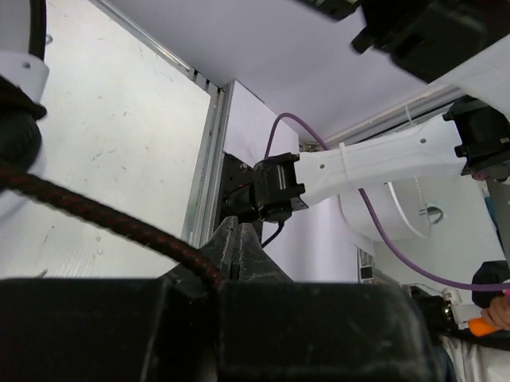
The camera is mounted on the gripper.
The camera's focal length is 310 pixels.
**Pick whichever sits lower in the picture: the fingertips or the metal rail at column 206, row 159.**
In the picture, the fingertips appear lower than the metal rail at column 206, row 159.

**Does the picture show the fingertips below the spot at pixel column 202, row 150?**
Yes.

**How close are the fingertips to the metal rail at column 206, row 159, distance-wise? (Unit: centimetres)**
The fingertips are 39.8 cm from the metal rail at column 206, row 159.

